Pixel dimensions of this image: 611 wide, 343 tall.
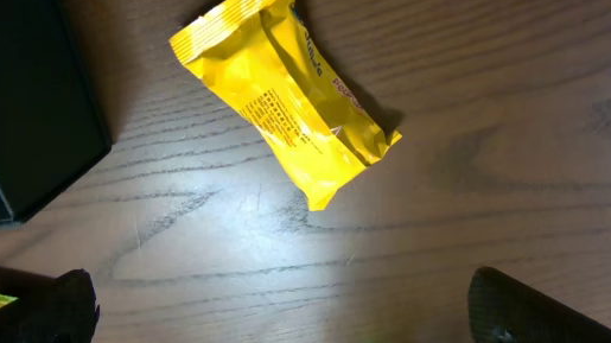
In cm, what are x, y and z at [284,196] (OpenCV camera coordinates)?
(-1.3, 1.5, 23.1)

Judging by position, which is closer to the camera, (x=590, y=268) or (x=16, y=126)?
(x=16, y=126)

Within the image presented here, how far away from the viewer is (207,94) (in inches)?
8.03

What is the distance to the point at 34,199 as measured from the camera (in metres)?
0.149

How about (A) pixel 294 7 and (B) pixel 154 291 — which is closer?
(A) pixel 294 7

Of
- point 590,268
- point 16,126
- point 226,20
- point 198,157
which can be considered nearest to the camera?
point 16,126

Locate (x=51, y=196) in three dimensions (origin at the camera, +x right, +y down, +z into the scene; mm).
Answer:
(-110, 11, 159)

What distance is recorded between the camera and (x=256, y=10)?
169mm

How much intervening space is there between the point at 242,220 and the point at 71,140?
105 millimetres

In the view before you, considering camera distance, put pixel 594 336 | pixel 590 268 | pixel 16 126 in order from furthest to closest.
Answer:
pixel 590 268
pixel 16 126
pixel 594 336

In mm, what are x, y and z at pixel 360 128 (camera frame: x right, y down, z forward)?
(26, -21, 191)

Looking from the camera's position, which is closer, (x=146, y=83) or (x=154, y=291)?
(x=146, y=83)

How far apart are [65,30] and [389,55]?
6.42 inches

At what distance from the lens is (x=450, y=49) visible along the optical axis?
19.6cm

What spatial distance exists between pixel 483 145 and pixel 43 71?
22.4 cm

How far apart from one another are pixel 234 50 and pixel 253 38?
1.0 centimetres

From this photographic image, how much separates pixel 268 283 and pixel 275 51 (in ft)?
0.516

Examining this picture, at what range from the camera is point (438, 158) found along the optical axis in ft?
0.726

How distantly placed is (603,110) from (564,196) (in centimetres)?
5.1

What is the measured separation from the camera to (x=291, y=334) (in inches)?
10.93

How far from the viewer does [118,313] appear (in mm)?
269

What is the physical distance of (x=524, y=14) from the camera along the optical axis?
0.624ft

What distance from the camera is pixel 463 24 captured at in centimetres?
19.1
